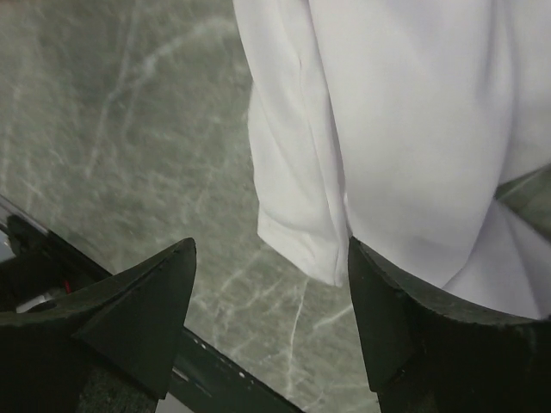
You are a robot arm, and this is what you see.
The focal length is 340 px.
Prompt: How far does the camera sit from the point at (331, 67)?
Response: 16.5 centimeters.

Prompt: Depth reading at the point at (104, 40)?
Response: 29.7 centimeters.

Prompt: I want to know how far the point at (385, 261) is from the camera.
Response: 11.2 centimeters.

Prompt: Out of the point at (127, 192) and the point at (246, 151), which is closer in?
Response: The point at (246, 151).

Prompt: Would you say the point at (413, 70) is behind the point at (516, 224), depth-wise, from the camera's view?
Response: No.

